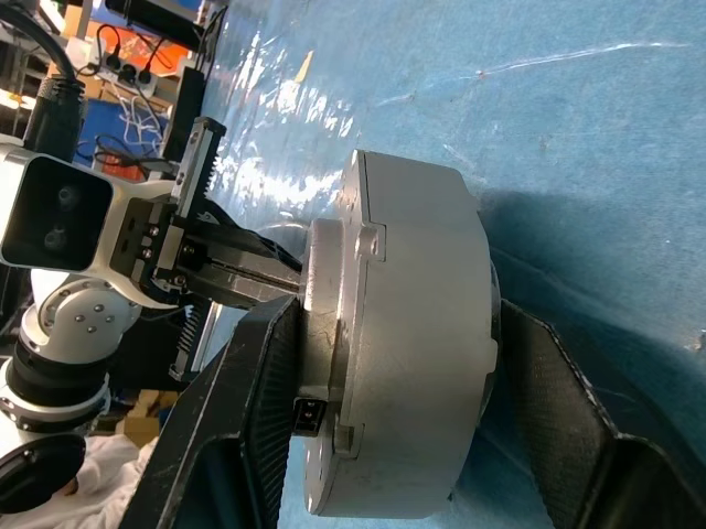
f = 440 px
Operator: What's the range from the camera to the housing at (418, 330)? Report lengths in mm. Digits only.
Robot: 79
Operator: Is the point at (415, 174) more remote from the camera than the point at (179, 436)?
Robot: Yep
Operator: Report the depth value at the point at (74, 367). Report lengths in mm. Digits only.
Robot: 284
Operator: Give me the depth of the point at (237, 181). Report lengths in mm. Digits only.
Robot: 405
